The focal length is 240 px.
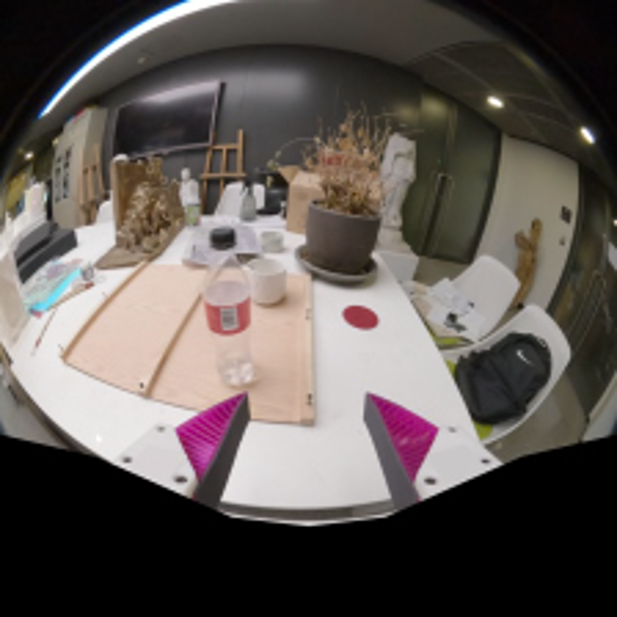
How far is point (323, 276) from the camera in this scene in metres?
0.676

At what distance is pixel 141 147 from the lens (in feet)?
5.621

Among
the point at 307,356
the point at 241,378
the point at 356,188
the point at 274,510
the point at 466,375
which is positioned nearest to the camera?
the point at 274,510

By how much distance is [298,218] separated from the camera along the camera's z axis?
97.6cm

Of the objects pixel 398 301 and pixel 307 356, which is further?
pixel 398 301

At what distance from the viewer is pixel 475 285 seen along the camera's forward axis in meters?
1.169

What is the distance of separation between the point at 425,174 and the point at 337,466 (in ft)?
10.934

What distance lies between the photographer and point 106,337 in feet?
1.240

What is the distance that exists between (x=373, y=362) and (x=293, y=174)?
86.9cm

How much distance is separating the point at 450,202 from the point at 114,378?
3786 mm

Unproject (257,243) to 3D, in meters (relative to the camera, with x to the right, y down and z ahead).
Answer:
(-0.186, -0.225, 0.820)

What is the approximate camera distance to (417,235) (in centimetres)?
305.3

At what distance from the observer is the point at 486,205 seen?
110.26 inches

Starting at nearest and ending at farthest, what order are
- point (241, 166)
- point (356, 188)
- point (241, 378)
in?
point (241, 378) → point (356, 188) → point (241, 166)

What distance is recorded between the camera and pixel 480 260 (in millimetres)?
1137

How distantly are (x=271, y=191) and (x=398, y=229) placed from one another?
49.69 inches

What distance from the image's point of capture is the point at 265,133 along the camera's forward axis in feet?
6.598

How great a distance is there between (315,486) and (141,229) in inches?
34.58

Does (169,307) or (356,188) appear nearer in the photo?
(169,307)

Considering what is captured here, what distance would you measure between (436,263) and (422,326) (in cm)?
315.2

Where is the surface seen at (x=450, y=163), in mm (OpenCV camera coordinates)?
(1931, -1972, 2428)

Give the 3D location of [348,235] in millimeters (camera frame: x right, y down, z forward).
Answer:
(101, -189, 610)

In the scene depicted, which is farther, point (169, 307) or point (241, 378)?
point (169, 307)
